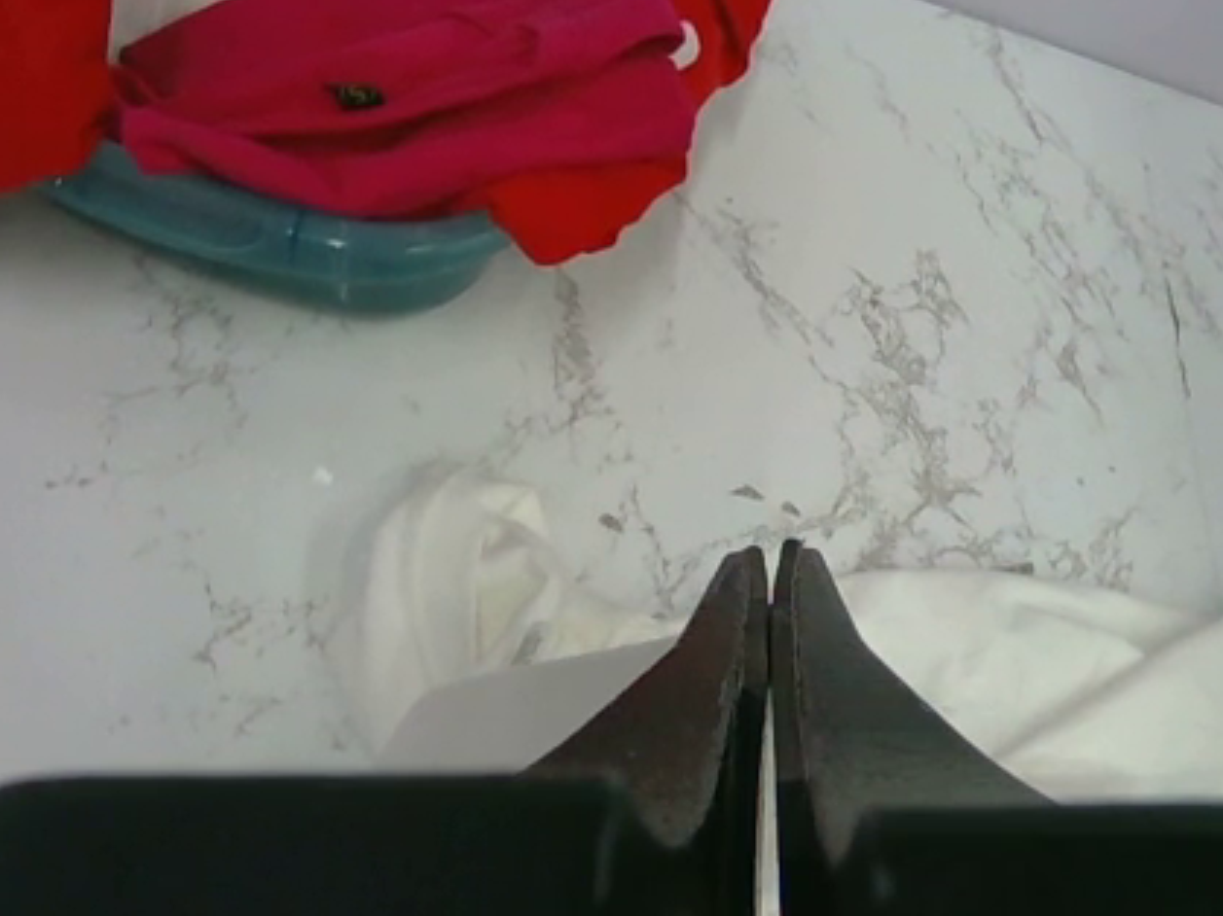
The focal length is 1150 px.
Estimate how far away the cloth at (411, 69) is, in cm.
40.2
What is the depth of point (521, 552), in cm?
44.5
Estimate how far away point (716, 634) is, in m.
0.109
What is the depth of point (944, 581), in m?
0.501
